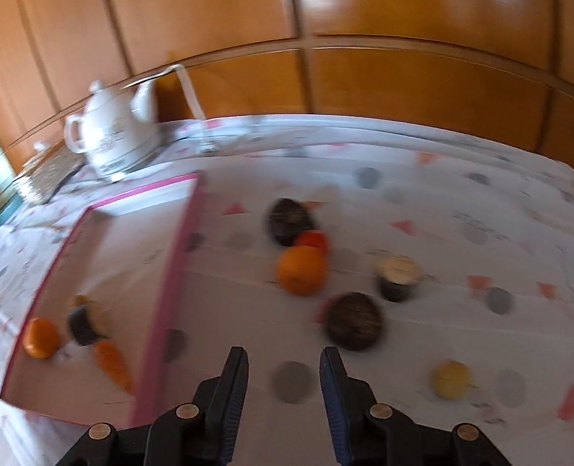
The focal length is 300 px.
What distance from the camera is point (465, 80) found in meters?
0.33

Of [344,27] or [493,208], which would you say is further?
[344,27]

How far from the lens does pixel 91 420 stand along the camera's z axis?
0.16 metres

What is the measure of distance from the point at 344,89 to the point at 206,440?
47.0cm

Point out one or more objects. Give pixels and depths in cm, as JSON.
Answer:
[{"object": "red fruit", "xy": [314, 239], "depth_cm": 25.0}, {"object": "small yellow fruit", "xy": [451, 378], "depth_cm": 14.9}, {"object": "small carrot", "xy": [113, 364], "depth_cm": 17.8}, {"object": "pink-rimmed tray", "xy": [167, 287], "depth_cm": 21.8}]

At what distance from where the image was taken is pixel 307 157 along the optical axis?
14.25 inches

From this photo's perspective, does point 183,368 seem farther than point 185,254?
No

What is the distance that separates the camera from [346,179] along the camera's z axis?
34.3 centimetres

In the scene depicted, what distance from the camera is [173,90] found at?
20.27 inches

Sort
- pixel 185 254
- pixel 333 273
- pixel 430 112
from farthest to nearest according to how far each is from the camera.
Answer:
pixel 430 112, pixel 185 254, pixel 333 273

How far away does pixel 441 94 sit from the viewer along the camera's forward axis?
1.190 ft

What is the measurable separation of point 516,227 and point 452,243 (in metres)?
0.09

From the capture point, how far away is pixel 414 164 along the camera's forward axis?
1.062ft

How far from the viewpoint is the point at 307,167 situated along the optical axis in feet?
1.18

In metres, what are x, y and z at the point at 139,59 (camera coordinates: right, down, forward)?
(-0.297, -0.374, 0.481)

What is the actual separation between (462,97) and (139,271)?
0.48 meters

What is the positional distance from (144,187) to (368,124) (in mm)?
334

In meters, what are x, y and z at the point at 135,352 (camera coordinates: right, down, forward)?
(-0.123, 0.093, 0.201)
